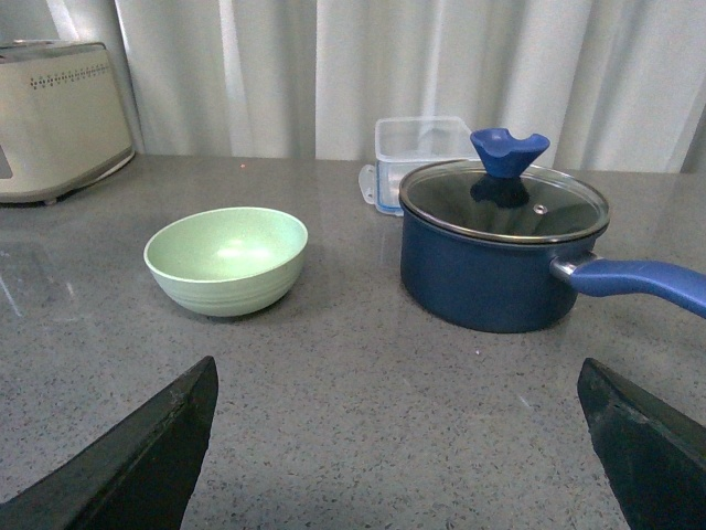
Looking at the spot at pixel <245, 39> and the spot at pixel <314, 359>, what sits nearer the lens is the spot at pixel <314, 359>.
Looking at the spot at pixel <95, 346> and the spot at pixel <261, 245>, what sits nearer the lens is the spot at pixel <95, 346>.
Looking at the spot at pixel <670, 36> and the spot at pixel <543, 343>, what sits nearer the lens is the spot at pixel <543, 343>.
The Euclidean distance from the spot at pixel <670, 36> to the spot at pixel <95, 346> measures 76.2 cm.
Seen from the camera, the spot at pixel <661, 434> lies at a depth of 7.6 cm.
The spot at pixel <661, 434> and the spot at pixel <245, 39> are 69.4 cm apart.
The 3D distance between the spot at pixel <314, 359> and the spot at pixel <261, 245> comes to 15.0 cm.
